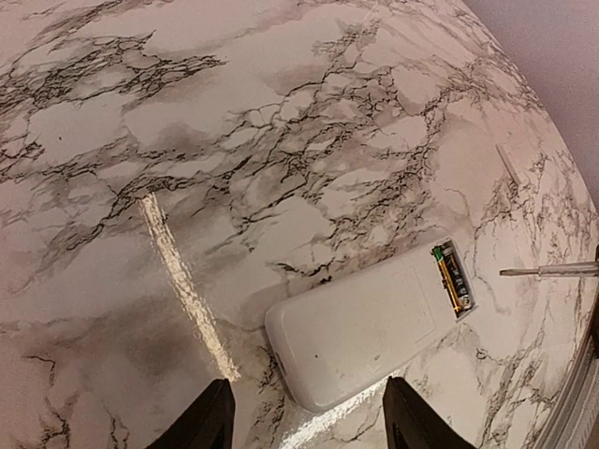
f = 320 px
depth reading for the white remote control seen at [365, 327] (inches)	5.5
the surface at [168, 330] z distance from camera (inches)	4.9
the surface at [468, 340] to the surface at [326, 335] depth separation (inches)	2.1
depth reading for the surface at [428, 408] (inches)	2.8
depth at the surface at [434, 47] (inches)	12.0
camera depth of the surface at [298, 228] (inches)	6.4
